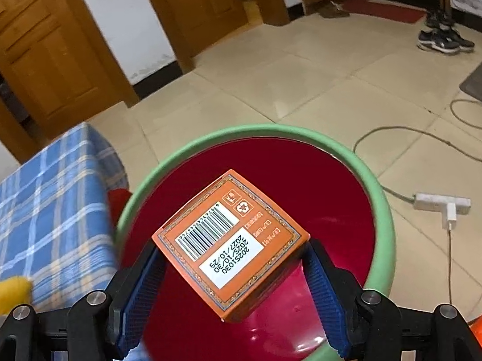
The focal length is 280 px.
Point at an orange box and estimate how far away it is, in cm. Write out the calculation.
Position in the image: (232, 242)
Edge pixels: (189, 285), (274, 203)
Span in the image = sqrt((274 - 189)^2 + (285 - 203)^2) = 118 px
Real span ≈ 4.3 cm
Distance from the camera = focal length * real span / span in the image = 280 * 4.3 / 118 = 10.2 cm
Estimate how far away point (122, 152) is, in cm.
139.0
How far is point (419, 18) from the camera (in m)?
1.52
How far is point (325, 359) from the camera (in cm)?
11.0
